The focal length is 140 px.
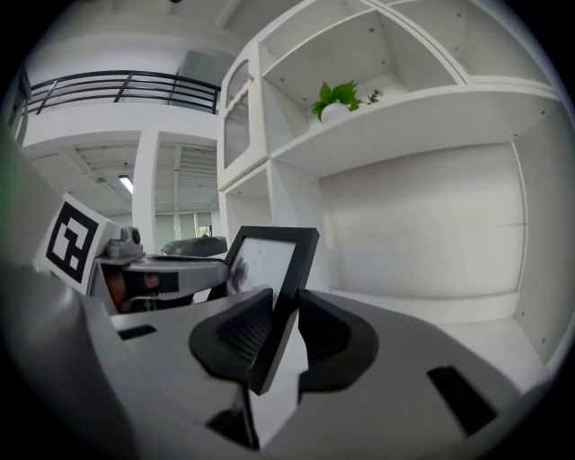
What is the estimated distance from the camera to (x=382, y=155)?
11.75 inches

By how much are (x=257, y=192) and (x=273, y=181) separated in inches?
9.56

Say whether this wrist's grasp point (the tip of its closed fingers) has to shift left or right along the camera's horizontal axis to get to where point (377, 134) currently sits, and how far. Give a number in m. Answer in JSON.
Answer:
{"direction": "right", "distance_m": 0.185}

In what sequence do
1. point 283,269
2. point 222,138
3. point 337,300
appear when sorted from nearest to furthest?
point 337,300, point 283,269, point 222,138

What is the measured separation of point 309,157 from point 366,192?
0.241 m

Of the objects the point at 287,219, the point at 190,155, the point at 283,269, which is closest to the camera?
the point at 283,269

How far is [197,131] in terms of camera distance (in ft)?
4.425

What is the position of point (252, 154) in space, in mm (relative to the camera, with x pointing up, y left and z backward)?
(182, 86, -320)

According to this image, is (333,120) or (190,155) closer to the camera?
(333,120)

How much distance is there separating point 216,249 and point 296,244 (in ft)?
2.987

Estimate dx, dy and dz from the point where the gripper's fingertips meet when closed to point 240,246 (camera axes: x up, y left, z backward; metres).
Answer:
(0.028, 0.049, -0.052)

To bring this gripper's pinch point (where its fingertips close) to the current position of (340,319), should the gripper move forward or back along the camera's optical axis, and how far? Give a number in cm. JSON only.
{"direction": "back", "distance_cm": 4.3}

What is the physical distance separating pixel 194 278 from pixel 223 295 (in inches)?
1.65

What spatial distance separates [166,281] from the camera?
0.086 metres

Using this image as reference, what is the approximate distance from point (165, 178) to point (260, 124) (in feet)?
10.714

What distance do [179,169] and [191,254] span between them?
2.421 meters

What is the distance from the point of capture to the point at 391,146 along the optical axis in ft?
0.812

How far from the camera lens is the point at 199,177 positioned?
2757mm

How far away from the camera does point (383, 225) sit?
38.2cm

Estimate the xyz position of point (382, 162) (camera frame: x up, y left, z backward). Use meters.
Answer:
(0.205, -0.308, -0.360)

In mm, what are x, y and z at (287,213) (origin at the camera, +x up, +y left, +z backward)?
(30, -1, -325)

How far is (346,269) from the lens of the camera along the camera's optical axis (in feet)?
1.573

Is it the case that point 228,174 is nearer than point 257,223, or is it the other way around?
point 228,174

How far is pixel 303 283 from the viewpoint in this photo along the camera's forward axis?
117 mm

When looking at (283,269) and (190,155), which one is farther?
(190,155)

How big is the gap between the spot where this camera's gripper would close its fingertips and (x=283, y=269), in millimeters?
23

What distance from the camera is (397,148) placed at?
251 millimetres
